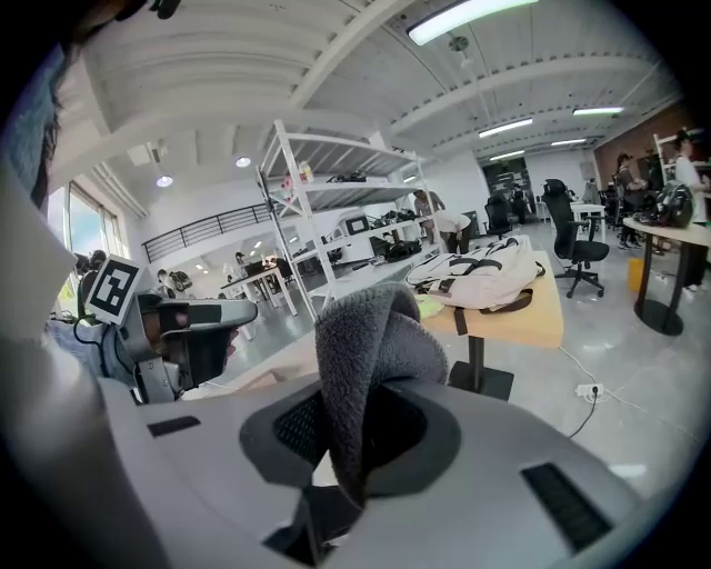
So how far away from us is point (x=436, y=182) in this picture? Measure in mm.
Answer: Close to 4716mm.
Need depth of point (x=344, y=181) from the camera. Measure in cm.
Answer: I'd say 125.6cm.
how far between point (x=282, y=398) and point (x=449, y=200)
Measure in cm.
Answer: Somewhere around 631.2cm.
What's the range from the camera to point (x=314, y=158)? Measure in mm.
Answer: It's 1322mm away.
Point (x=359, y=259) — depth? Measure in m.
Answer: 5.196m.
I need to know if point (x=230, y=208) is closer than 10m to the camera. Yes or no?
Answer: Yes
